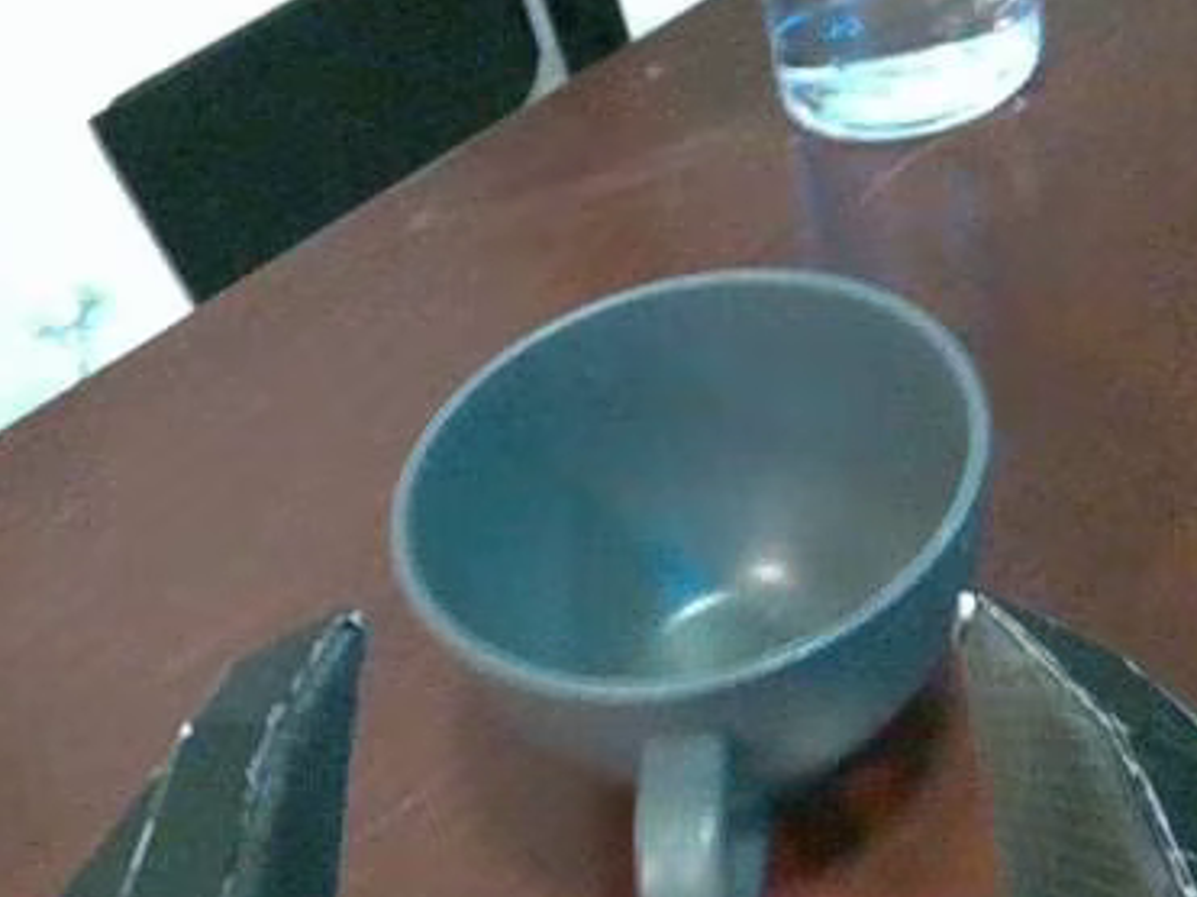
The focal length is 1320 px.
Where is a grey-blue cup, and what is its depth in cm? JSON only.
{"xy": [682, 521], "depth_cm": 26.5}
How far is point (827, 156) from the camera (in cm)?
39.6
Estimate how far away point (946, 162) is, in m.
0.374
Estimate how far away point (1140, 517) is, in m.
0.258
